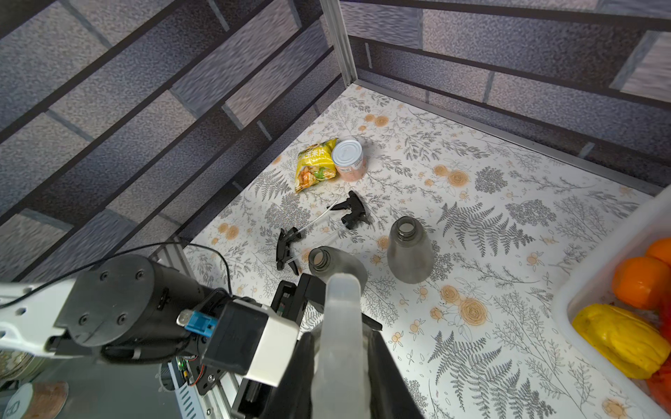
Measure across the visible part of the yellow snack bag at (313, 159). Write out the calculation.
Actual size ~ 9.5 cm
Edges: (308, 147), (322, 180)
Size in the image = sqrt((322 - 308)**2 + (180 - 147)**2) = 36 px
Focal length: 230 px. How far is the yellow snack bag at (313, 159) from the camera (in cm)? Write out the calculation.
Distance = focal length * actual size / size in the image = 230 * 9.5 / 36 = 60.7 cm
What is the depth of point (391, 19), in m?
0.56
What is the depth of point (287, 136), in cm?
77.5
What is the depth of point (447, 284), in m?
0.41
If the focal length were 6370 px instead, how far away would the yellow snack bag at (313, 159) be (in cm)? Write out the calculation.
Distance = focal length * actual size / size in the image = 6370 * 9.5 / 36 = 1681.0 cm
